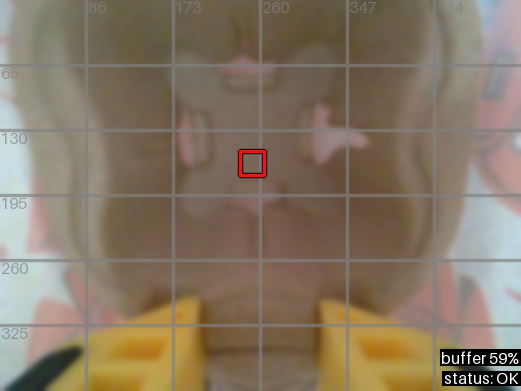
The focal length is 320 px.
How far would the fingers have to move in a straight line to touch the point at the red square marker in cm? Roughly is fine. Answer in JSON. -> {"estimate_cm": 5}
